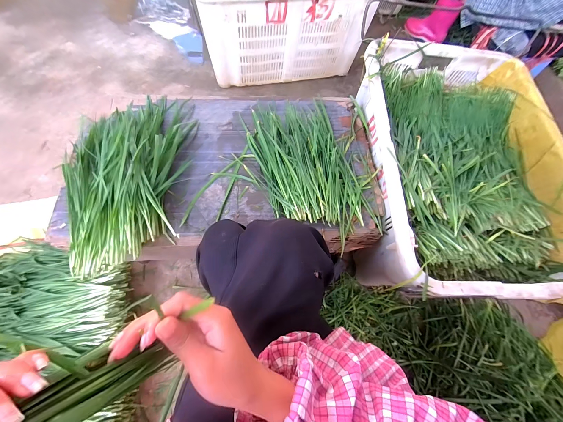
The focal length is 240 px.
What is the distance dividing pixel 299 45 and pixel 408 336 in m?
1.082

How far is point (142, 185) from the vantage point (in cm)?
48.6

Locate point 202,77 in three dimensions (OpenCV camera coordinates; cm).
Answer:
(-34.9, -59.3, 108.2)

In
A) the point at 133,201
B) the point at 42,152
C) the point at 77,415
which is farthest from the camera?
the point at 42,152

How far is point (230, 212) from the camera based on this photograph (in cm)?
53.5

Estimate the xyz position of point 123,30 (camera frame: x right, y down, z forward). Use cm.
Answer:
(-76.8, -88.1, 118.7)

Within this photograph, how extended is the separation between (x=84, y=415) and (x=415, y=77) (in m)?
0.949

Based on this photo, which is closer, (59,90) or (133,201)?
(133,201)

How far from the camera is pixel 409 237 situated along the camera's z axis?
1.546 ft

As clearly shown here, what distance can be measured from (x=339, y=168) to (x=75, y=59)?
1.278 meters

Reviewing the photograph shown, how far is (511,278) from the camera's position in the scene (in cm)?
60.1

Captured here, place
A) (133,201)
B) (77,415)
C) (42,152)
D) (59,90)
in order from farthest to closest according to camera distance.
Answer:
(59,90) → (42,152) → (133,201) → (77,415)

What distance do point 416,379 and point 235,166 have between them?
746 mm

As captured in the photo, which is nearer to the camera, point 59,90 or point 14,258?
point 14,258

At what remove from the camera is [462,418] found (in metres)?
0.228

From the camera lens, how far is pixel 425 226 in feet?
1.728

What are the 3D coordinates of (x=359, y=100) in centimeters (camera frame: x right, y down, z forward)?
(24.5, -34.6, 76.6)

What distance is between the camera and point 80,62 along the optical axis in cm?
106.9

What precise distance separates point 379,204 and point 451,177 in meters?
0.179

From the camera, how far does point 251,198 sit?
0.554 m

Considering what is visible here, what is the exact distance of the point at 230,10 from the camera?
0.779 m

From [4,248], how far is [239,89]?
97.3 cm

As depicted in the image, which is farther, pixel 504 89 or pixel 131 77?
pixel 131 77
